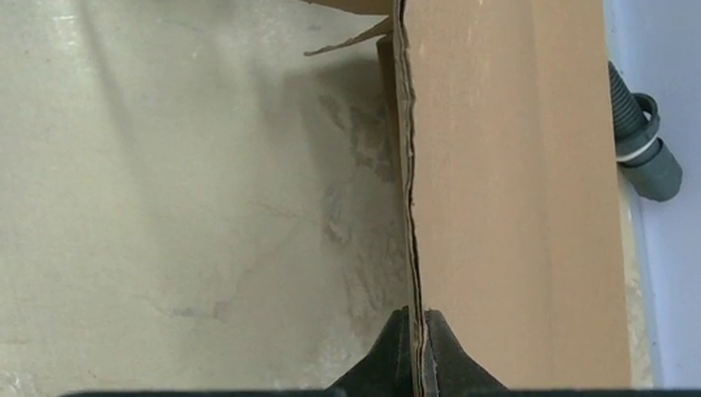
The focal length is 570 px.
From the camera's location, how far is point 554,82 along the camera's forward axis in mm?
275

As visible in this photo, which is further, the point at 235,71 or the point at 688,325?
the point at 688,325

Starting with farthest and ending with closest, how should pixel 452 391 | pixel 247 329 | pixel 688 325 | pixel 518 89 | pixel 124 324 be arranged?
pixel 688 325 → pixel 247 329 → pixel 124 324 → pixel 518 89 → pixel 452 391

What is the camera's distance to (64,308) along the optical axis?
39.2 centimetres

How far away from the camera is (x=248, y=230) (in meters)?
0.437

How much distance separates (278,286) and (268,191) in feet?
0.241

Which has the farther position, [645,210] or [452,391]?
[645,210]

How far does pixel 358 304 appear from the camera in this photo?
47.1cm

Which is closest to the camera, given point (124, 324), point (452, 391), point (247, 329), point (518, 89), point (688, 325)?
point (452, 391)

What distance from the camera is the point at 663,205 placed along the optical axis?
598mm

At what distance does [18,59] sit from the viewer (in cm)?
38.3

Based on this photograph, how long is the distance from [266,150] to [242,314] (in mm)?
124

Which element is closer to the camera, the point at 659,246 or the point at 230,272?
the point at 230,272

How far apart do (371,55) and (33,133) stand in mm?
249

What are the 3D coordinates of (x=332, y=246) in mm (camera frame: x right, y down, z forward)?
(-13, 38, 463)

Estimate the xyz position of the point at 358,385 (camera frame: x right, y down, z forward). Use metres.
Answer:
(0.001, 0.029, 0.090)

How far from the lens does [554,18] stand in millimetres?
277

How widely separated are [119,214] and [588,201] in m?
0.304

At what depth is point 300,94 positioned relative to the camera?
453 millimetres

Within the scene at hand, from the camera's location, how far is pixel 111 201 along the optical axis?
1.322ft

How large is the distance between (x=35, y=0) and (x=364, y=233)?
0.905 feet

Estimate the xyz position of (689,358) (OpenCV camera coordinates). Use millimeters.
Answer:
(391, 185, 605)

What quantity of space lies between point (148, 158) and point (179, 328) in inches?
4.76
